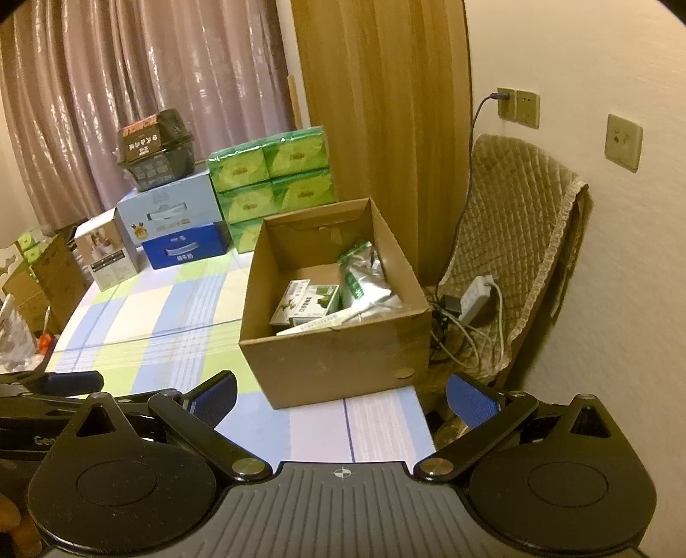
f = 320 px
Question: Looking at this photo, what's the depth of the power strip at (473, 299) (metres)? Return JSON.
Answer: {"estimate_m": 0.82}

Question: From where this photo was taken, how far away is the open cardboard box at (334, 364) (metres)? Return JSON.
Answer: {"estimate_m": 0.35}

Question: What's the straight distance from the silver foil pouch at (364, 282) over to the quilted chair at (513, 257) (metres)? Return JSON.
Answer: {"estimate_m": 0.45}

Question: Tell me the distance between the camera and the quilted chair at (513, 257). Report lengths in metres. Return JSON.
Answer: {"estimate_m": 0.72}

